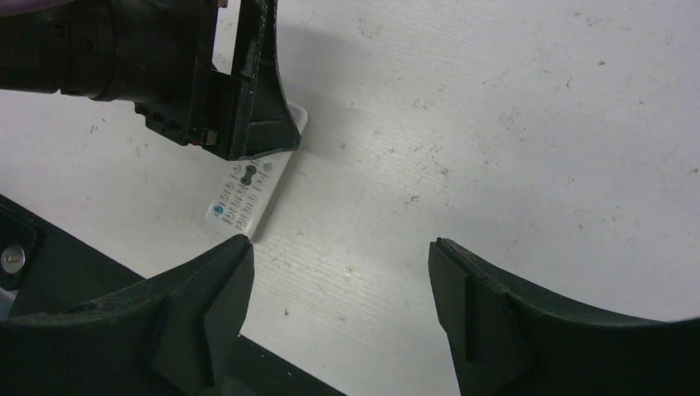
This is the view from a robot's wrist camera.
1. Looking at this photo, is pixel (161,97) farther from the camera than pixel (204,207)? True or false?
false
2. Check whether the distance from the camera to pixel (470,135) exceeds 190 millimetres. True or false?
true
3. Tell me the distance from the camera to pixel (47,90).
167 millimetres.
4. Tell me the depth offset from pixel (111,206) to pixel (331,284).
Around -48 millimetres, I think.
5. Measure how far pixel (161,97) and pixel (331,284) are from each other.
195 millimetres or so.
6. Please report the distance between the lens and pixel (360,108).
Close to 319 millimetres.
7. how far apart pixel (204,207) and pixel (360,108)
About 174 millimetres apart.
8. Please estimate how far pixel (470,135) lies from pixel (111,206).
The distance is about 354 millimetres.
